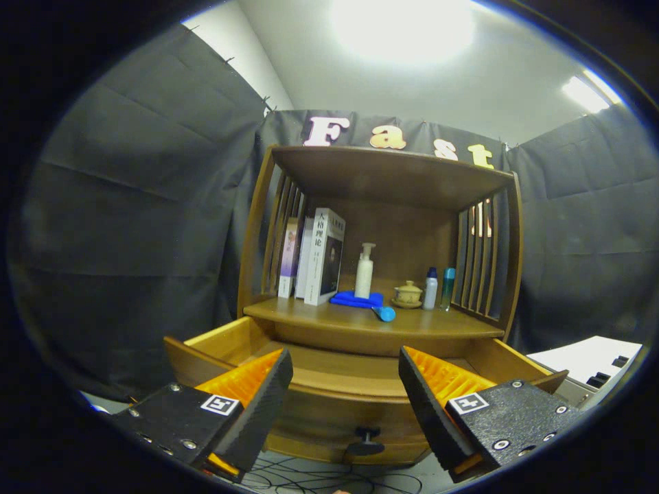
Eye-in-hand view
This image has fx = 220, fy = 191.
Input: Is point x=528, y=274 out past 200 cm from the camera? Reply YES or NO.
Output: NO.
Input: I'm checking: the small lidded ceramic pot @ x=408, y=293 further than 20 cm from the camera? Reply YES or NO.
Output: YES.
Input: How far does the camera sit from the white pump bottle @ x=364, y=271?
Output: 60.1 cm from the camera.
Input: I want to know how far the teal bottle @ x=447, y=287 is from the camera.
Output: I'd estimate 57.7 cm.
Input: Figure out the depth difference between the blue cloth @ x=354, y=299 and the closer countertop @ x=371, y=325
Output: About 16.9 cm further away.
